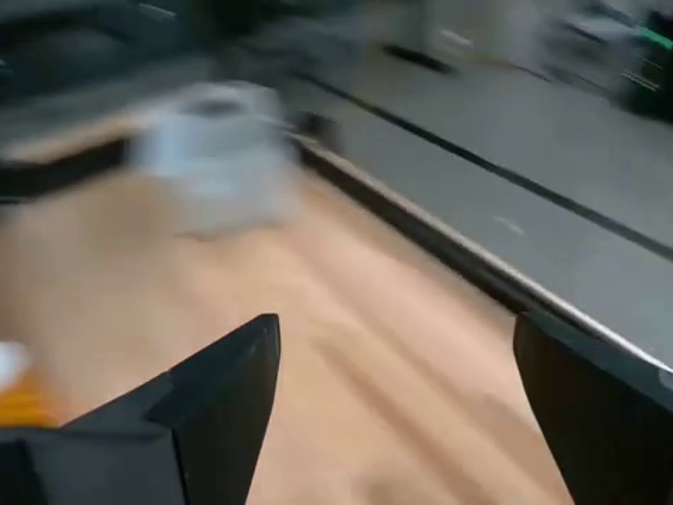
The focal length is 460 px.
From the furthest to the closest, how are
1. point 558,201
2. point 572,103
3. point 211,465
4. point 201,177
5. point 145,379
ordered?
point 572,103 → point 558,201 → point 201,177 → point 145,379 → point 211,465

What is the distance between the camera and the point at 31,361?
1.267 feet

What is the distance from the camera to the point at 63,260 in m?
0.485

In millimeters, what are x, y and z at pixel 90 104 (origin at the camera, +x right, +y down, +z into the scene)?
(-1533, -925, 2920)

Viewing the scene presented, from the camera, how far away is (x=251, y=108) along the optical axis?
0.593 metres

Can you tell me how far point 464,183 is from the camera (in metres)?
2.115

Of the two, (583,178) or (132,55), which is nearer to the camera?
(583,178)

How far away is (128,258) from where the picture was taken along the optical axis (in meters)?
0.477

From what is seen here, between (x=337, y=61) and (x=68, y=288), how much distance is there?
3394 mm

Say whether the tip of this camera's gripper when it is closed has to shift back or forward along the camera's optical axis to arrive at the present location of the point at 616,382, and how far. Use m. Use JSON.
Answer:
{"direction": "back", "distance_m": 0.040}

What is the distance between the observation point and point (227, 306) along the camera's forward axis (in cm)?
41.3

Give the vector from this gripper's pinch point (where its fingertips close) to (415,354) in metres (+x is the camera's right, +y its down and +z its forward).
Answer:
(0.046, 0.061, 0.246)

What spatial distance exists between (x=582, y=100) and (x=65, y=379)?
296.4cm

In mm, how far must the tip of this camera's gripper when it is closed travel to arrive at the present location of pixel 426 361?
255

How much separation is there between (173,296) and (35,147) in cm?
40.9

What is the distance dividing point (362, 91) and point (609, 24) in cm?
150.8

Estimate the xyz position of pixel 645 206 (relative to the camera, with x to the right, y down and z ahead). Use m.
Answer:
(1.286, -0.190, 1.814)

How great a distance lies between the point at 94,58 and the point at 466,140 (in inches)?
90.08

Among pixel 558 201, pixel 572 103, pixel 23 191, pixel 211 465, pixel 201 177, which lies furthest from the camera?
pixel 572 103

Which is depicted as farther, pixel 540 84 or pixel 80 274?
pixel 540 84

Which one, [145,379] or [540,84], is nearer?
[145,379]

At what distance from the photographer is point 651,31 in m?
2.180

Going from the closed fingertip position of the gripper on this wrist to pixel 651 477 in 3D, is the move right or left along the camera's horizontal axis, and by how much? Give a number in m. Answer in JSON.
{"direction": "right", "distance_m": 0.028}

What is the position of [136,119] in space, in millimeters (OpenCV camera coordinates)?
(-305, -203, 715)

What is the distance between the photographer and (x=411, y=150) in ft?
7.830

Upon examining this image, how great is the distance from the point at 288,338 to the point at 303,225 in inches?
6.00

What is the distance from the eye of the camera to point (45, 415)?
1.111ft
